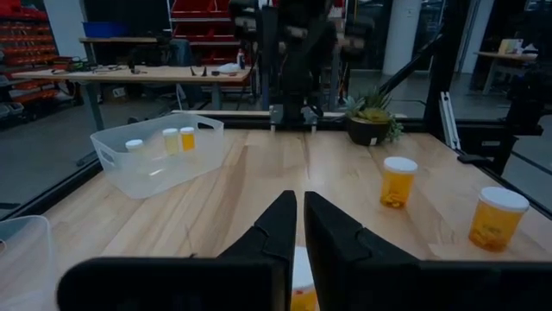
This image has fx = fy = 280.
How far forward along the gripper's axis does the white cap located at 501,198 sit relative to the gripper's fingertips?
7.5 inches
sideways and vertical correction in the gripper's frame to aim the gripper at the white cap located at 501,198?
right 9.9 inches, down 3.9 inches
